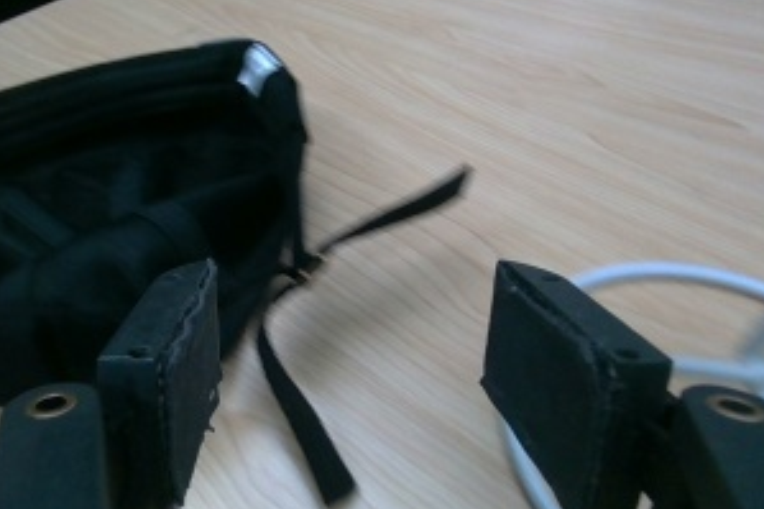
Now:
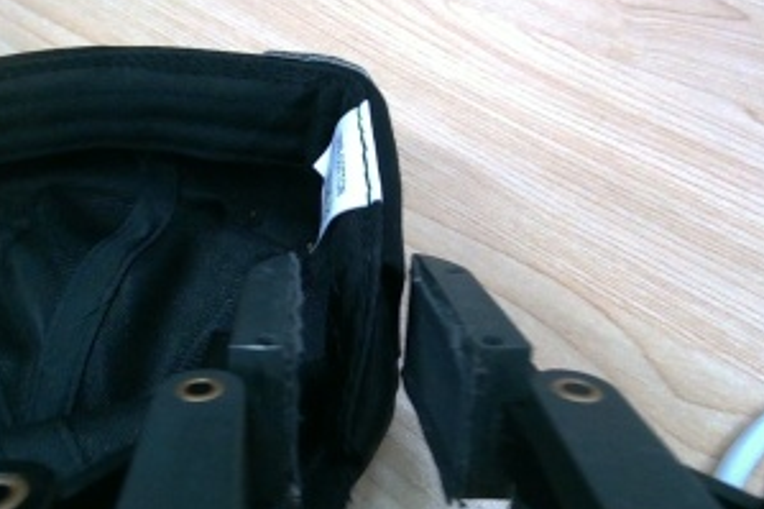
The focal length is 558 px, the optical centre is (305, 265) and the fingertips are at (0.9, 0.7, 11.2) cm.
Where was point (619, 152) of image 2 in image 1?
[505, 155]
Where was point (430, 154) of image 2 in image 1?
[384, 154]
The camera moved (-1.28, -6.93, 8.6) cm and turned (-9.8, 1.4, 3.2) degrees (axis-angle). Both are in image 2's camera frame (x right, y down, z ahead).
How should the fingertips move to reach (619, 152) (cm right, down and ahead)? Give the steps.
Match in image 1: (505, 155)
Lens distortion: small
With the camera's turn undone = (505, 155) rotated by (9.8, -1.4, -3.2) degrees = (490, 41)
Disparity in x = 490 - 619 = -129 px
Pixels from centre = 490 - 305 = 185 px
Depth = (focal length * move right - pixels from centre * move ahead) / disparity = (558 * (-1.28) - 185 * 8.6) / (-129) = (-714.24 - 1591) / (-129) = -2305.24 / (-129) = 17.9 cm
Right of the camera = (x - centre x) * depth / focal length = (619 - 305) * 17.9 / 558 = 10.1 cm
Down from the camera = (y - centre y) * depth / focal length = (152 - 265) * 17.9 / 558 = -3.6 cm
Offset = (right, down, depth) - fingertips = (10.1, -3.6, 17.9) - (0.9, 0.7, 11.2) = (9.2, -4.3, 6.7) cm
Between the fingers? no
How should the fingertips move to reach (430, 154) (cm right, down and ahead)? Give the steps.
Match in image 1: (384, 154)
Lens distortion: small
With the camera's turn undone = (384, 154) rotated by (9.8, -1.4, -3.2) degrees = (364, 47)
Disparity in y = 47 - 154 = -107 px
Pixels from centre = 47 - 265 = -218 px
Depth = (focal length * move down - pixels from centre * move ahead) / disparity = (558 * (-6.93) - (-218) * 8.6) / (-107) = (-3866.94 - (-1874.8)) / (-107) = -1992.14 / (-107) = 18.6 cm
Right of the camera = (x - centre x) * depth / focal length = (430 - 305) * 18.6 / 558 = 4.2 cm
Down from the camera = (y - centre y) * depth / focal length = (154 - 265) * 18.6 / 558 = -3.7 cm
Offset = (right, down, depth) - fingertips = (4.2, -3.7, 18.6) - (0.9, 0.7, 11.2) = (3.3, -4.4, 7.4) cm
Between the fingers? no
